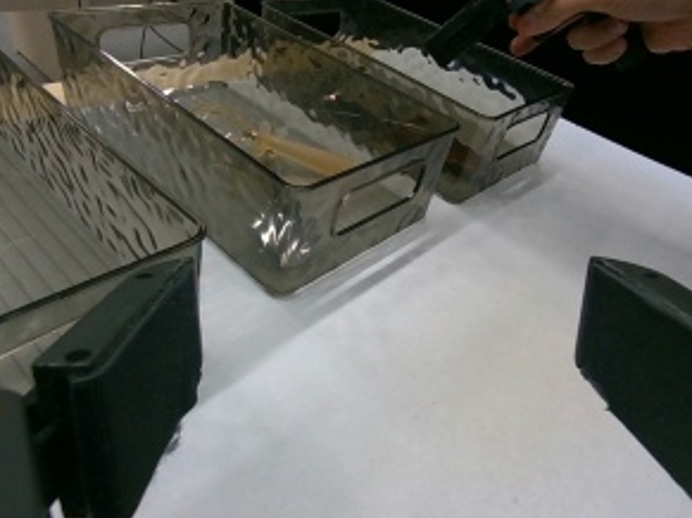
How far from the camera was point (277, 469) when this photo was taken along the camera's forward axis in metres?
0.220

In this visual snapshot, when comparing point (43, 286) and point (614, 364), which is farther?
point (43, 286)

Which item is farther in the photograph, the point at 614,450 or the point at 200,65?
the point at 200,65

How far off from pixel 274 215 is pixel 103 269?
0.342 ft

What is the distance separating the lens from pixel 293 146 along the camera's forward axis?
42.0cm

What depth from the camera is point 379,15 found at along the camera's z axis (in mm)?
566

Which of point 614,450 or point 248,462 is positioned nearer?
point 248,462

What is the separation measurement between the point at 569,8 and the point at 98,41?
13.51 inches

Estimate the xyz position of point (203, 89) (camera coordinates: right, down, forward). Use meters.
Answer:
(-0.133, -0.159, 0.478)

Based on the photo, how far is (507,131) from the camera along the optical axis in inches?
15.46

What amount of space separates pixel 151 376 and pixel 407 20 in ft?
1.806

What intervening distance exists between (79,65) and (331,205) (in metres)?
0.223

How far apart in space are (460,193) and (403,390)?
0.636ft

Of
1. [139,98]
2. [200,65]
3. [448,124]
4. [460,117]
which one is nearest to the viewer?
[139,98]

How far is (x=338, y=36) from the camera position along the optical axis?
58.2 cm

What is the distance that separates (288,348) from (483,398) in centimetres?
10.5

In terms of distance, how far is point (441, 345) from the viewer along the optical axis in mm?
291

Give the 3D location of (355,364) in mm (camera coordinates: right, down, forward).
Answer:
(5, 55, 269)

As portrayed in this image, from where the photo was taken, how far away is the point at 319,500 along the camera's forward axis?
0.213 m

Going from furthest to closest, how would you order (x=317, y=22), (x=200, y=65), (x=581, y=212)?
(x=317, y=22) > (x=200, y=65) > (x=581, y=212)

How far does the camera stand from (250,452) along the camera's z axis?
224mm

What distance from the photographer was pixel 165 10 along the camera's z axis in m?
0.416

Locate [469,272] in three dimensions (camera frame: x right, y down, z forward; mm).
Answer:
(84, 9, 348)
